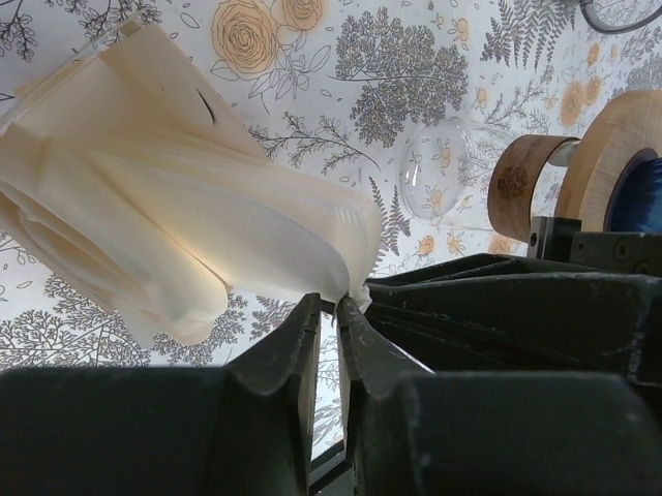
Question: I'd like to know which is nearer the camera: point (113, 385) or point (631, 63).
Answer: Point (113, 385) is closer.

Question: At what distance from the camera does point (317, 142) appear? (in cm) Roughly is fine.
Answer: 27cm or so.

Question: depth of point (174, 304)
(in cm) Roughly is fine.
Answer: About 16cm from the camera.

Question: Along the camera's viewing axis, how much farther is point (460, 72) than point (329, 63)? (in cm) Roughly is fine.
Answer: Estimated 7cm.

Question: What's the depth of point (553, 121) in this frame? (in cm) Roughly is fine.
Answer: Close to 42cm.

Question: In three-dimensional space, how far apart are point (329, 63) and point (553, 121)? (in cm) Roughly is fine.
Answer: 28cm or so.

